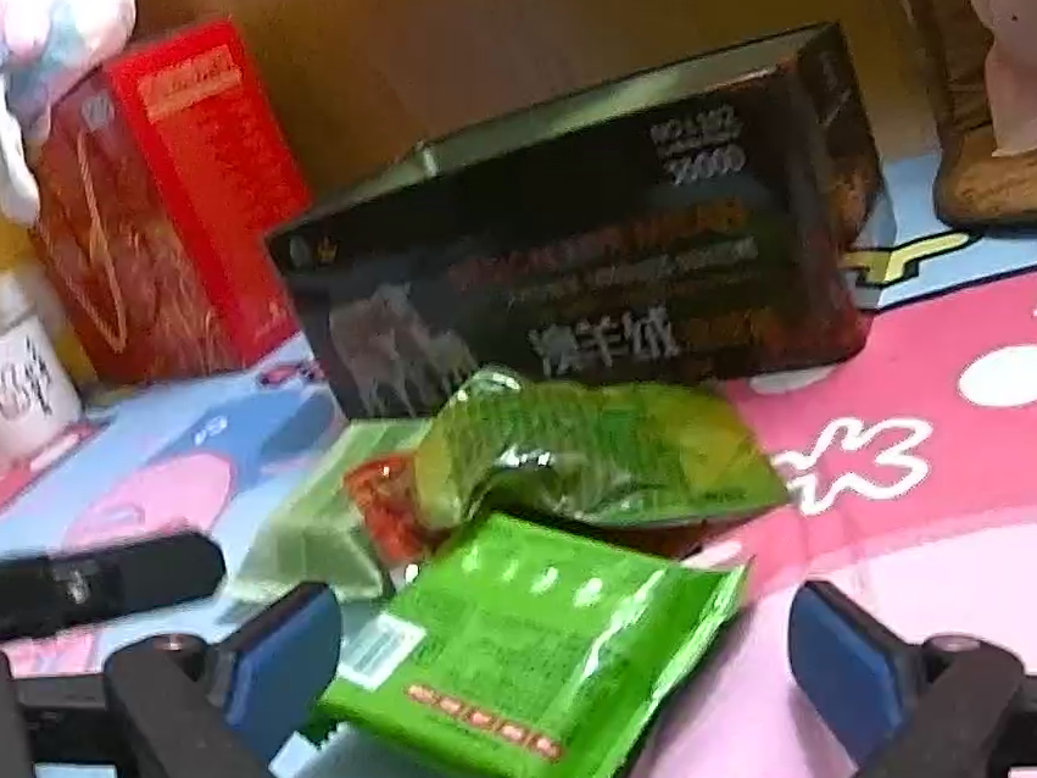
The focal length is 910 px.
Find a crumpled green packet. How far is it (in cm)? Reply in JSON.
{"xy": [596, 454], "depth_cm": 20.2}
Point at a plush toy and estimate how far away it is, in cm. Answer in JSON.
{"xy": [35, 3], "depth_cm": 42.3}
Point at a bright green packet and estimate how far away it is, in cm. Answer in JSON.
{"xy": [547, 661], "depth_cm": 14.7}
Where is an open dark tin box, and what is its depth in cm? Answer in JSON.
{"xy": [584, 259], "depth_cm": 24.9}
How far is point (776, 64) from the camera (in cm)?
21.2
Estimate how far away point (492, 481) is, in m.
0.193
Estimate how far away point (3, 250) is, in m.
0.532
